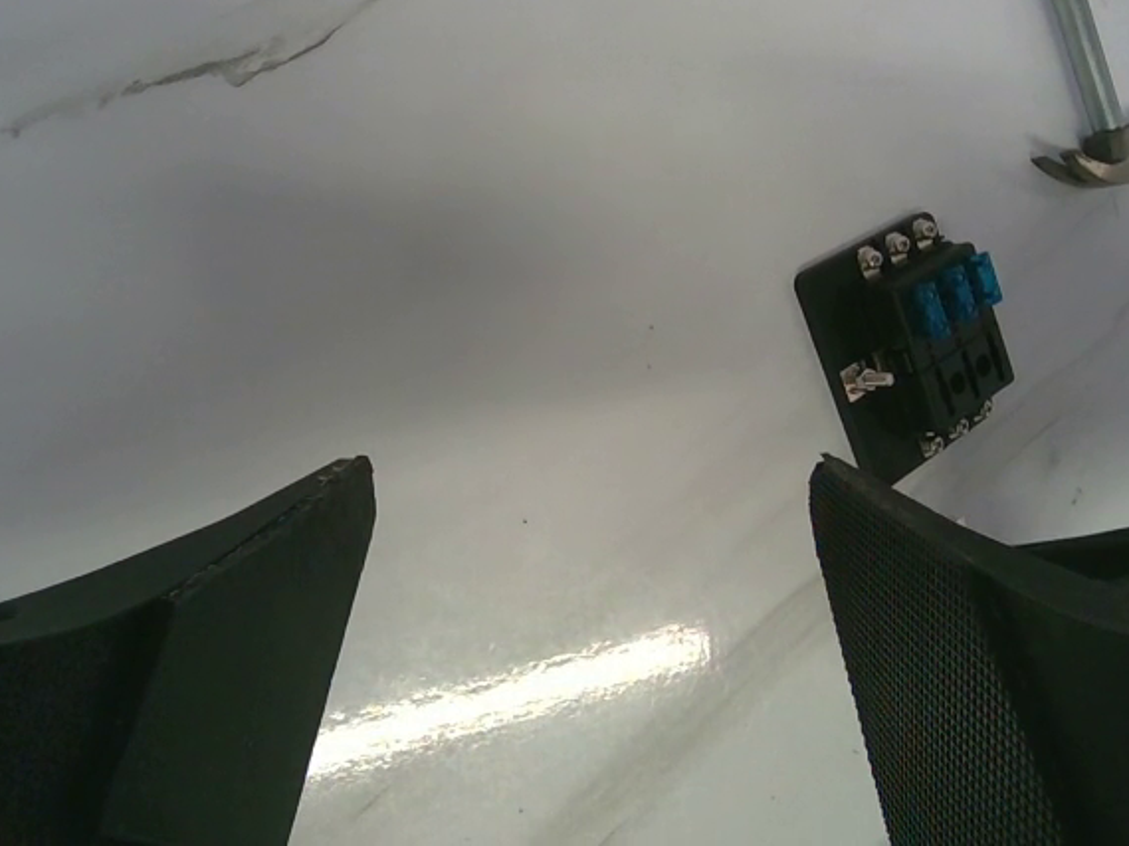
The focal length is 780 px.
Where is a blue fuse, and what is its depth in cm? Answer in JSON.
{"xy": [931, 319], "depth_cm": 26.0}
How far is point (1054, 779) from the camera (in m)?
0.07
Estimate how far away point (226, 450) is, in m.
0.19
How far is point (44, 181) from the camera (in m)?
0.18
